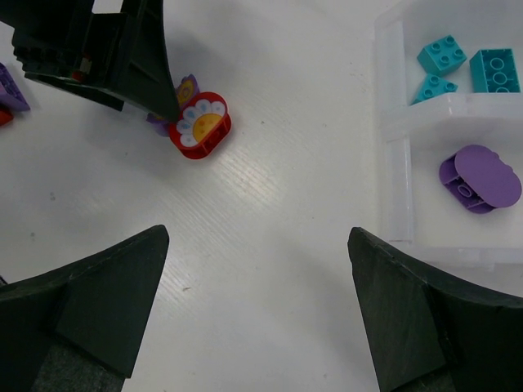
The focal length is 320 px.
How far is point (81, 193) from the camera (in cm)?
31.7
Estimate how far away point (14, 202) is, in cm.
31.7
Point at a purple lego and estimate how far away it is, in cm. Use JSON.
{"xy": [485, 185], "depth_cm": 27.7}
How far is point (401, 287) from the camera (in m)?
0.090
